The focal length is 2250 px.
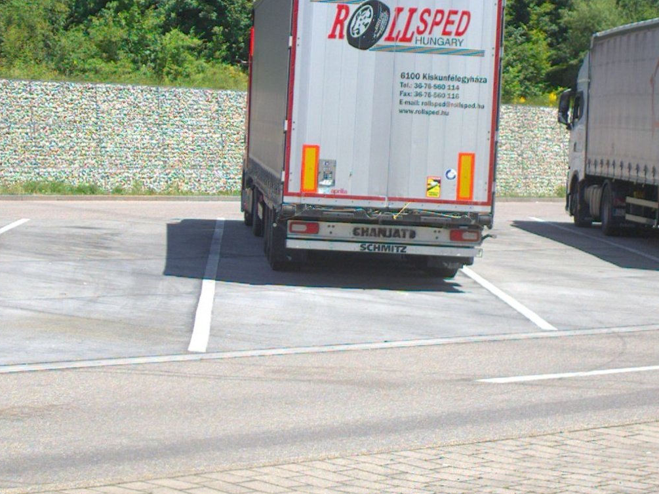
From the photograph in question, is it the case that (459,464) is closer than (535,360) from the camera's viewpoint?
Yes

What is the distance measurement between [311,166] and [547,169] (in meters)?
38.6

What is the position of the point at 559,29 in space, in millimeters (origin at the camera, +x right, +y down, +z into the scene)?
(7105, -6692, 69712)

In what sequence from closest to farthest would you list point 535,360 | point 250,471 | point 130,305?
point 250,471, point 535,360, point 130,305

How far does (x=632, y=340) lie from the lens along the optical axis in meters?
21.4

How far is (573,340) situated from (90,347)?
16.2ft

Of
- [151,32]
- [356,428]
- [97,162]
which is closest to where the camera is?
[356,428]

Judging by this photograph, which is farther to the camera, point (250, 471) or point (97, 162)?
point (97, 162)

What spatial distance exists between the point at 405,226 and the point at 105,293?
4.23 meters

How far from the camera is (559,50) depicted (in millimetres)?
69300

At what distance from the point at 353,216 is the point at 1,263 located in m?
4.60

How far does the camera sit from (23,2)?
55.3 metres

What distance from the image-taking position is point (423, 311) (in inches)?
944

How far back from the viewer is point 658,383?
54.3 feet

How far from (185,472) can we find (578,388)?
5652 mm

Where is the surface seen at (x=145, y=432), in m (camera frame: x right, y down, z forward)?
(-1.05, 1.05, 12.80)

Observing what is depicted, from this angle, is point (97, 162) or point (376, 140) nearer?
point (376, 140)

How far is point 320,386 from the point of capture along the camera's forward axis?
16.0 metres

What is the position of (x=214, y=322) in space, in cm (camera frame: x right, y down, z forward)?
(-111, 72, 2179)

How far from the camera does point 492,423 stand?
13.6 meters

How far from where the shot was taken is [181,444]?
40.1 ft

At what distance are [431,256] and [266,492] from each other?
66.3 feet

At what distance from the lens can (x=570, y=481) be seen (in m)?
10.3
